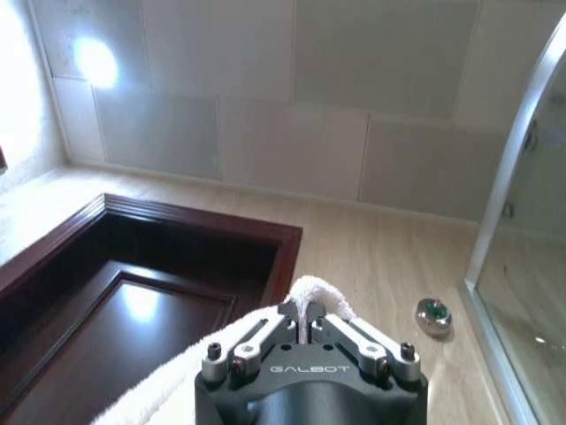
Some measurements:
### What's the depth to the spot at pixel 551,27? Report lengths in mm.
882 mm

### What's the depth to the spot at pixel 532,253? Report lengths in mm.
666 mm

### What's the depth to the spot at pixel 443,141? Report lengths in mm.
1064 mm

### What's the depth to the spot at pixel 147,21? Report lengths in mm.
1135 mm

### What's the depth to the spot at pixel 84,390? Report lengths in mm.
721 mm

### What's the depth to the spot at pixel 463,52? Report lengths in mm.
957 mm

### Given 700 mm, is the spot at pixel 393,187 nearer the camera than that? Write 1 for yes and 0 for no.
0

